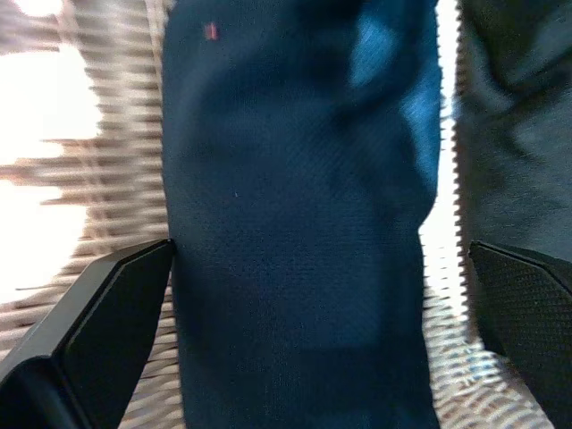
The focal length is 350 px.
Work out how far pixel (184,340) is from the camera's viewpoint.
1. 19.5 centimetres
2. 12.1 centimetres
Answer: 2.
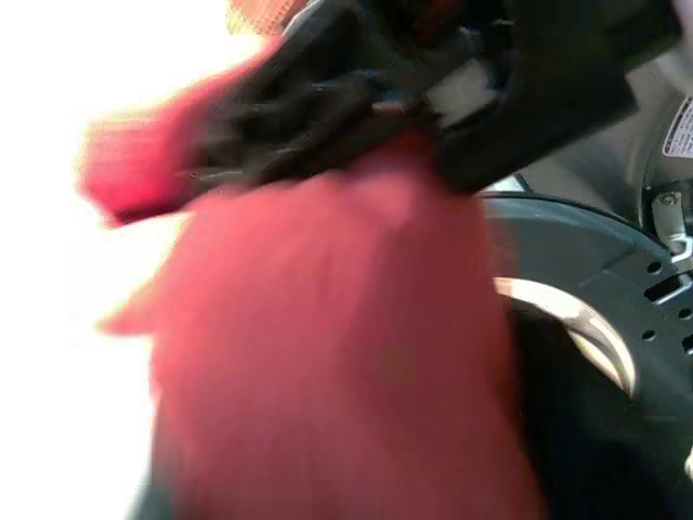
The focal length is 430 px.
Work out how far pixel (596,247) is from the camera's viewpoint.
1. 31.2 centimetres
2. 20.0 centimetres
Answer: 1.
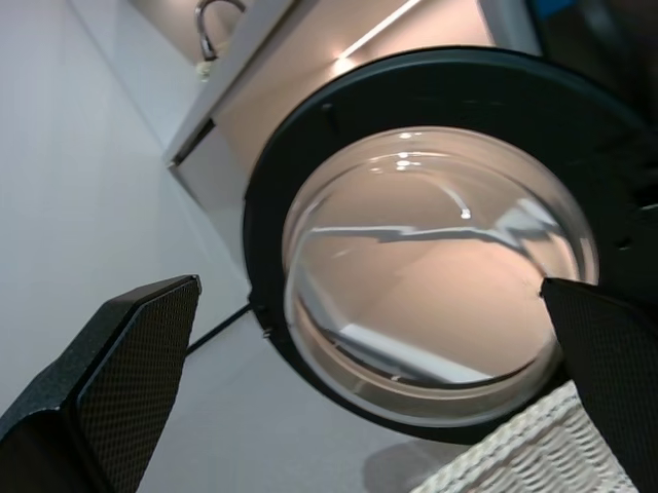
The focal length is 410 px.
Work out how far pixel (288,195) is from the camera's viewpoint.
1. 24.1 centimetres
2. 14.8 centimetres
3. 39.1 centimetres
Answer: 3.
